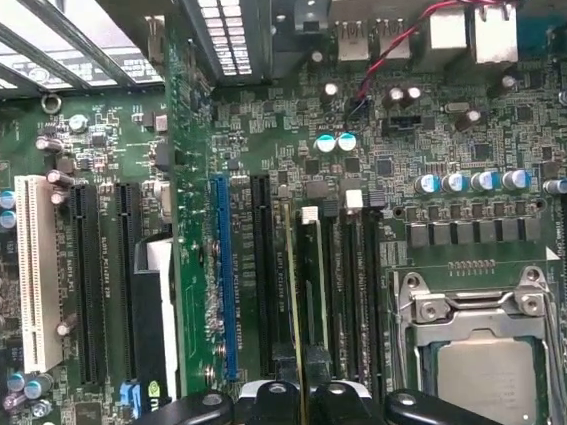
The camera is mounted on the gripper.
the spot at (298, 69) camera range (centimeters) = 18.5
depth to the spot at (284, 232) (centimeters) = 18.3
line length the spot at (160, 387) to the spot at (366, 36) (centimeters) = 15.5
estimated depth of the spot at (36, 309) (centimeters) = 16.7
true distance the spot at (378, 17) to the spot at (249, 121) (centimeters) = 7.1
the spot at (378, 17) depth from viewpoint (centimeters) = 16.7
